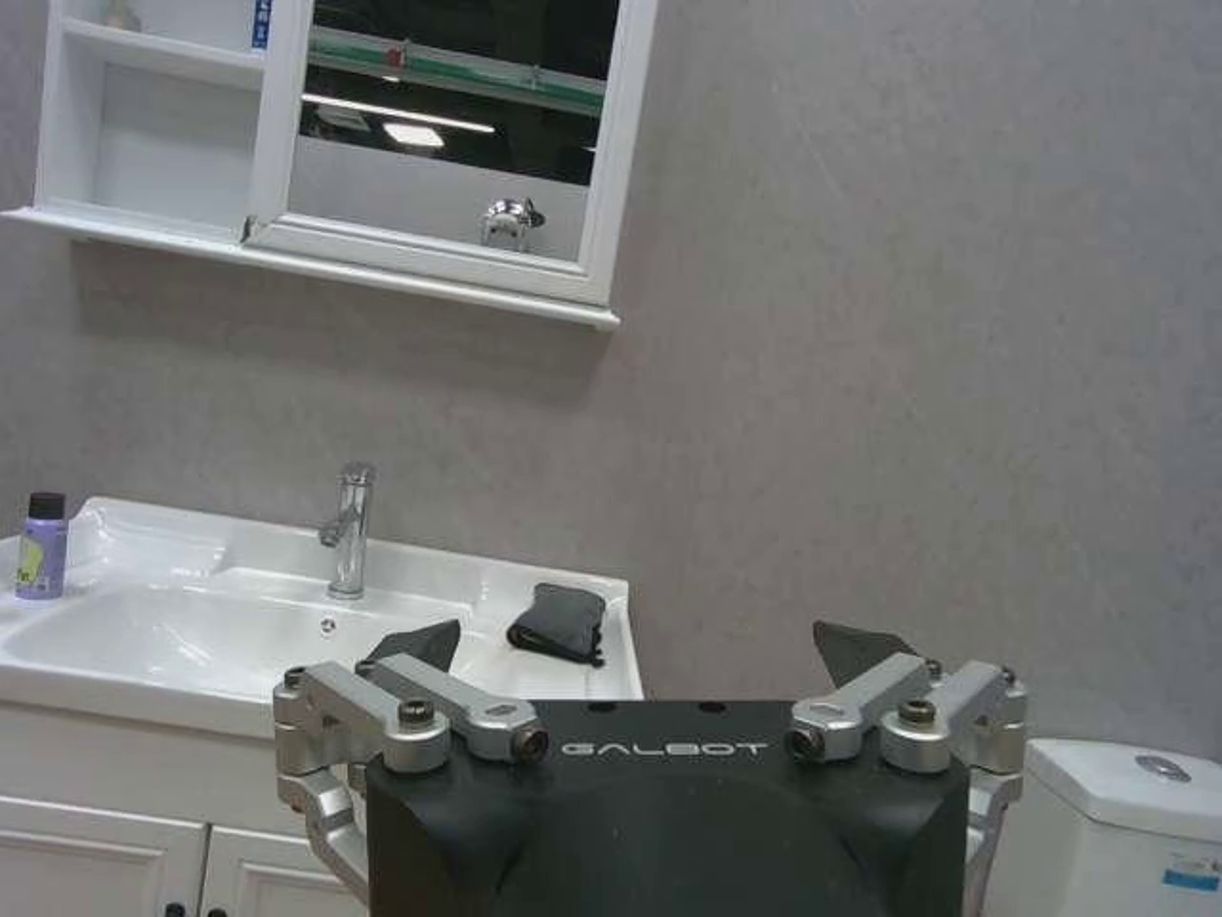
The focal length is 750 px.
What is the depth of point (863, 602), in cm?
112.3
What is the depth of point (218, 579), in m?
1.02
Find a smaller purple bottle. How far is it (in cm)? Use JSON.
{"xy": [44, 535], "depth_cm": 83.7}
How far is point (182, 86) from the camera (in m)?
0.99
